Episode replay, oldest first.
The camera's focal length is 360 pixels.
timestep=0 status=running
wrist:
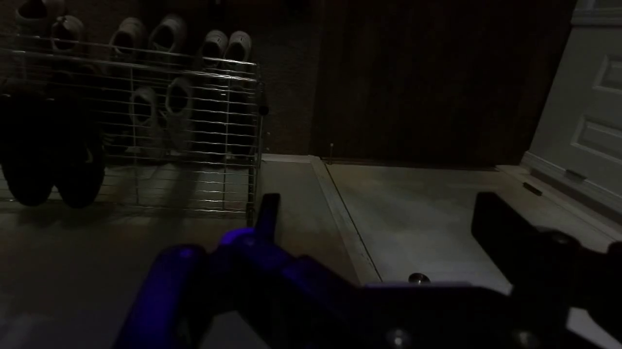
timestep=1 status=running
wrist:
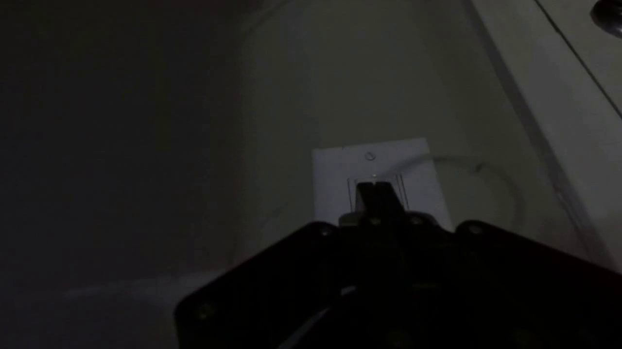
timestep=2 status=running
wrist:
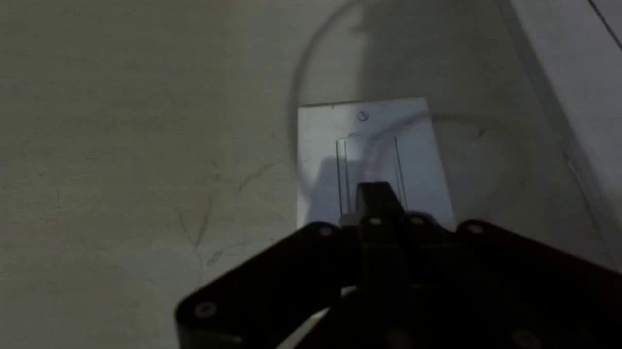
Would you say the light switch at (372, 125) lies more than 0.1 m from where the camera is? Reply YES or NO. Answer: YES
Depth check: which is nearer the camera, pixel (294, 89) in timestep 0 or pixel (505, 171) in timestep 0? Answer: pixel (294, 89) in timestep 0
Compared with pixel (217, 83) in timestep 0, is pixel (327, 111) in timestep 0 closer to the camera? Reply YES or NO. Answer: NO
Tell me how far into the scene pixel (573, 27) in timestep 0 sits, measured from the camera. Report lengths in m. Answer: 1.63
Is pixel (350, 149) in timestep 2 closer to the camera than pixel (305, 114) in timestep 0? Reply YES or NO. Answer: YES
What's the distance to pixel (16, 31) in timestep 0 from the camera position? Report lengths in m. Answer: 1.30
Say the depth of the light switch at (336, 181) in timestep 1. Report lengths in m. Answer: 0.24
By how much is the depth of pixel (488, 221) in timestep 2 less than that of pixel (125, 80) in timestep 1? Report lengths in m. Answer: 0.13
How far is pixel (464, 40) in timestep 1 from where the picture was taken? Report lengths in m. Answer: 0.31
